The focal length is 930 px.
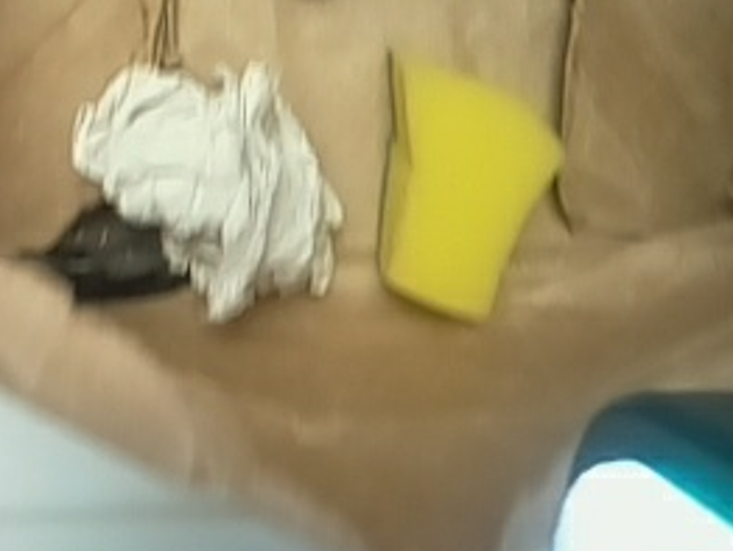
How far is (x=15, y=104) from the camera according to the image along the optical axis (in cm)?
22.6

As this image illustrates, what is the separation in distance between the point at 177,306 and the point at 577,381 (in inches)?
3.68

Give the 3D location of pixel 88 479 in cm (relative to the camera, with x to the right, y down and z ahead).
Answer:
(-7.4, 5.6, 24.9)

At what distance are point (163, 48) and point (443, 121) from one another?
0.238 ft

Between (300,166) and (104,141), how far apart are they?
1.75 inches

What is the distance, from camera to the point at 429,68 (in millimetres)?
228

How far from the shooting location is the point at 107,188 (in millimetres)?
196

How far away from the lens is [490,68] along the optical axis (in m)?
0.25

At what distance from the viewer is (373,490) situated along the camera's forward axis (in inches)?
6.57

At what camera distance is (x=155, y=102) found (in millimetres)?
203

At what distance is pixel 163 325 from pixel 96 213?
0.108 feet

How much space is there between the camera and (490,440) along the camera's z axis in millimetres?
189

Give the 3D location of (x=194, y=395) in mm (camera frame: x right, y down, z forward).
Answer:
(-23, 17, 127)

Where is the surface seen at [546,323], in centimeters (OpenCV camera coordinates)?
(4.5, 1.2, 24.4)

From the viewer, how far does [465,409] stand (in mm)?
203

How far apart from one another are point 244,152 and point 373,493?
0.253 ft

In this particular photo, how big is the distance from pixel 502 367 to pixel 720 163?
0.308 feet

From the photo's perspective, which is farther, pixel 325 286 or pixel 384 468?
pixel 325 286

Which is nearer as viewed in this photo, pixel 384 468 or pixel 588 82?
pixel 384 468

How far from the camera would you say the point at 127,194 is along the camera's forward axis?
0.650 ft
